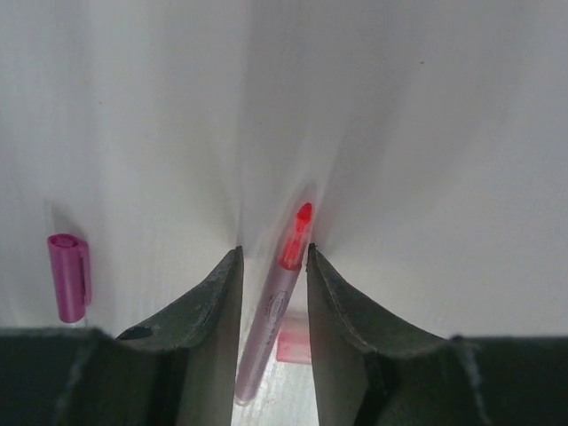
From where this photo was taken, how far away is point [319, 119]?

Roughly 5.0 in

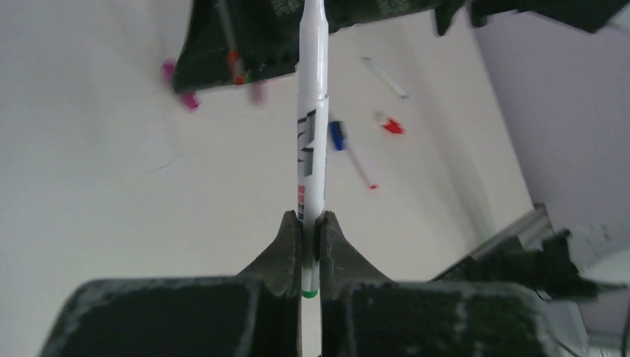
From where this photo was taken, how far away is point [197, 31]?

Roughly 8.7 in

